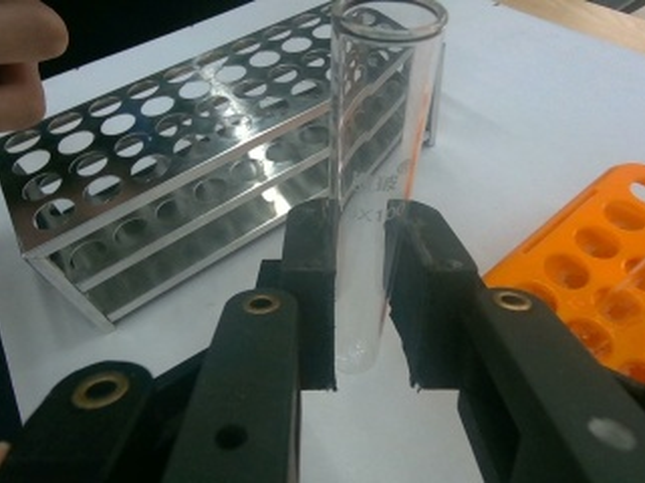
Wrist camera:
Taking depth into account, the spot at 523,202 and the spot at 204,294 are 199 millimeters apart.
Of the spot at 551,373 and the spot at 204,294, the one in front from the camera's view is the spot at 551,373.
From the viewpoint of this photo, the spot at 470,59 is 372 millimeters away.
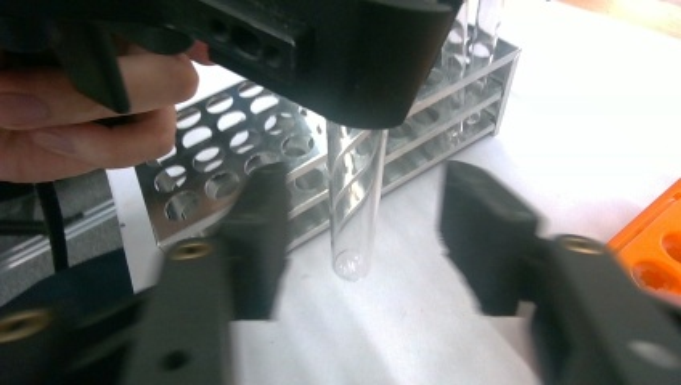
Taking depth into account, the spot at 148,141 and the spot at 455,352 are 179 millimeters apart.
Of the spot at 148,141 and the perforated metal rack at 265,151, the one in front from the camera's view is the spot at 148,141.
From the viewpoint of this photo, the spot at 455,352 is 186 millimeters away.
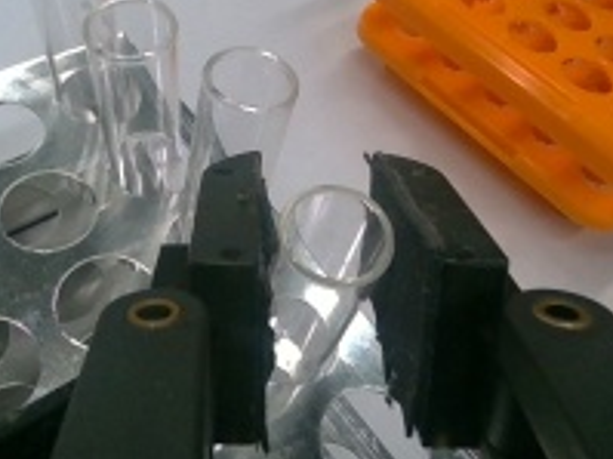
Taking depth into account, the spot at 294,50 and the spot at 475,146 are 83 millimeters apart.
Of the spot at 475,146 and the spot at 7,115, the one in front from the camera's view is the spot at 7,115.
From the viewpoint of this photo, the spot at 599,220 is 229 millimeters away.
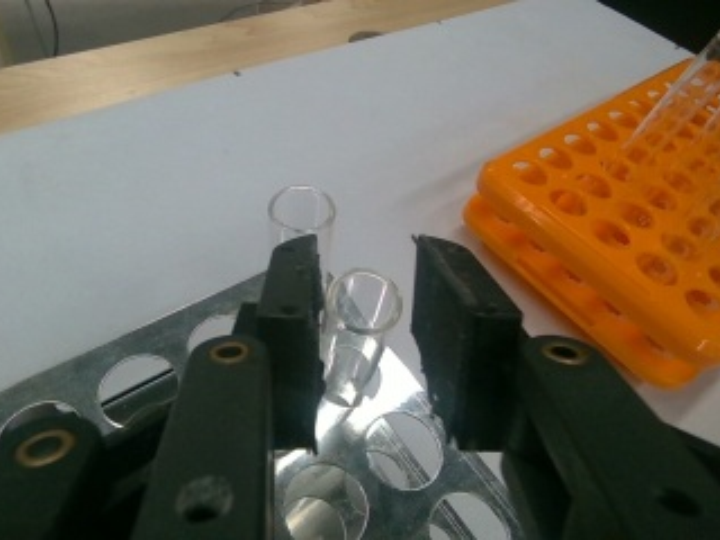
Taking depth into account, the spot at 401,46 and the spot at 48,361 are 338 millimeters apart.
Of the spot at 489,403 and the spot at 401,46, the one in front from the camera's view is the spot at 489,403.
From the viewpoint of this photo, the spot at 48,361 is 183 millimeters away.
